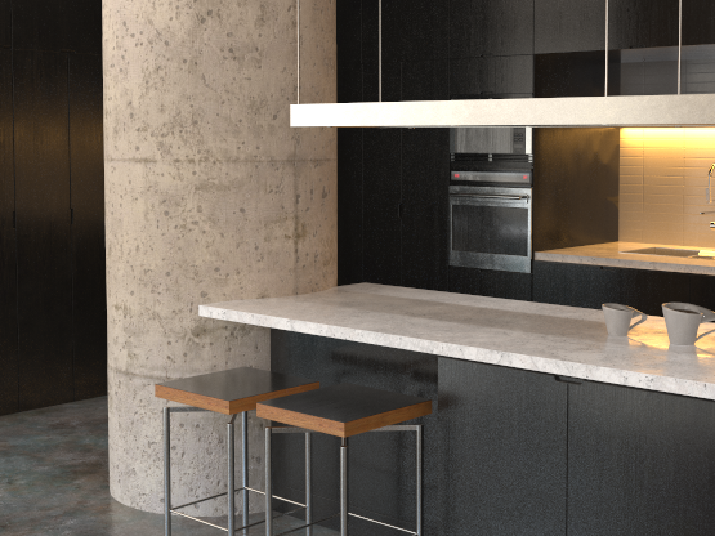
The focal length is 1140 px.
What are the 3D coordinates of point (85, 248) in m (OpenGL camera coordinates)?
(-1.70, 0.13, -7.34)

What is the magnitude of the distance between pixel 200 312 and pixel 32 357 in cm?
263

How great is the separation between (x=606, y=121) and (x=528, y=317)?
106cm

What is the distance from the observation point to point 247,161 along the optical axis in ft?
16.3

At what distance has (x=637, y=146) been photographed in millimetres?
7569

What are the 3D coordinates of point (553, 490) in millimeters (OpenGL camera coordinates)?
(630, -713, -3672)

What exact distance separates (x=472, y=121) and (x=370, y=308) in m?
1.04

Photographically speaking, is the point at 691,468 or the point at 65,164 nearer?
the point at 691,468

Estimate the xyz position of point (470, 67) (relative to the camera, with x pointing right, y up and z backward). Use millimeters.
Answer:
(726, 1284, -7238)

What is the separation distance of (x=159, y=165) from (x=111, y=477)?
1.50m

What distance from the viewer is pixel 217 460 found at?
5103mm

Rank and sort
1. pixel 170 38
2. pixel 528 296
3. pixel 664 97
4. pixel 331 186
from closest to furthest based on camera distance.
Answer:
pixel 664 97, pixel 170 38, pixel 331 186, pixel 528 296

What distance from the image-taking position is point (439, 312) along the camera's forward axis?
463 centimetres

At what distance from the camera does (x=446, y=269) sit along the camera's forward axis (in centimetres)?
753

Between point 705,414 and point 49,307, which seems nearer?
point 705,414

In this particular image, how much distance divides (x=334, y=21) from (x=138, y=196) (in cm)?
122

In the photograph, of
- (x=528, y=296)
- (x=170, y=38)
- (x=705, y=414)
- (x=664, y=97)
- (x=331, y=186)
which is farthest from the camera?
(x=528, y=296)

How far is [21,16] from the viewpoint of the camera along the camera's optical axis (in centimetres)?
690

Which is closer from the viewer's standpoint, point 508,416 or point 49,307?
point 508,416

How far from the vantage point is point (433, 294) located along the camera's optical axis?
16.9 feet

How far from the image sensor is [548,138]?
7061 mm

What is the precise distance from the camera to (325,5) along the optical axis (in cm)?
520

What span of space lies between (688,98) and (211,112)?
2.22 meters
